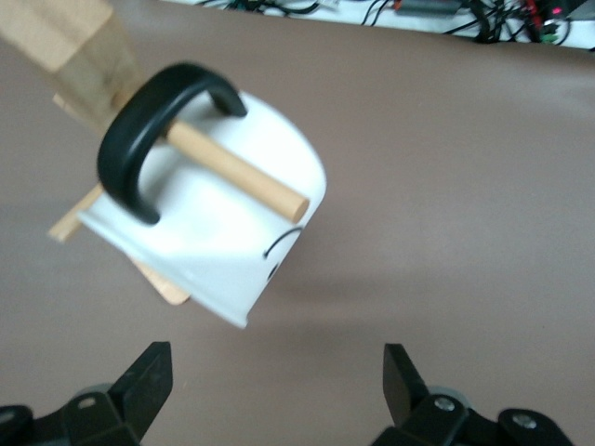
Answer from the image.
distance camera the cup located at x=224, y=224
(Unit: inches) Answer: 5.9 in or so.
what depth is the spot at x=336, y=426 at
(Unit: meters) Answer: Its depth is about 0.434 m.
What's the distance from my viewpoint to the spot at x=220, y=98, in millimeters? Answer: About 140 mm.
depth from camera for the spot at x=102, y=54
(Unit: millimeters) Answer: Depth: 109 mm.
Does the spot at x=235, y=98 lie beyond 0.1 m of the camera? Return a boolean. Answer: True
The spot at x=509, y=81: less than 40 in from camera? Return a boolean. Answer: True
